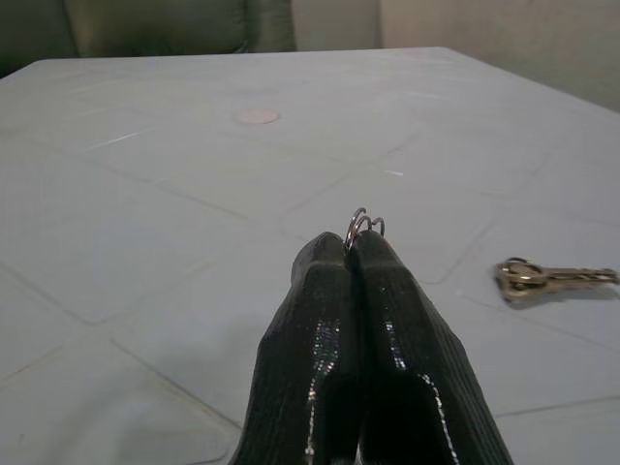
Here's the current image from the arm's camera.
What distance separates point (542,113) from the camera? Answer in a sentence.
That's 16.0 in.
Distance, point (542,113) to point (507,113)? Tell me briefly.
1.4 in or so.
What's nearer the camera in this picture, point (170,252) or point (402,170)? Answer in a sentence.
It looks like point (170,252) is nearer.
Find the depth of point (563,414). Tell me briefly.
Close to 5.3 in.
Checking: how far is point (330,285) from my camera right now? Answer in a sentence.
Its depth is about 2.8 in.
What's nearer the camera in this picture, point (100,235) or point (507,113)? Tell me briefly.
Looks like point (100,235).
